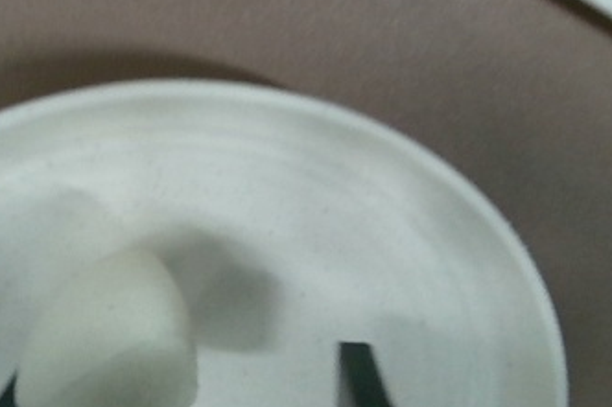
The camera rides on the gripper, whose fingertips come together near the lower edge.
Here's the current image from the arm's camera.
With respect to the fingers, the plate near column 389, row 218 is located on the right.
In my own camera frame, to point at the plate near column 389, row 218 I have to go up.
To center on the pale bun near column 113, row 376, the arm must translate left.
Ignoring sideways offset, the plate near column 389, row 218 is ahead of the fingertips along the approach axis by 0.011 m.
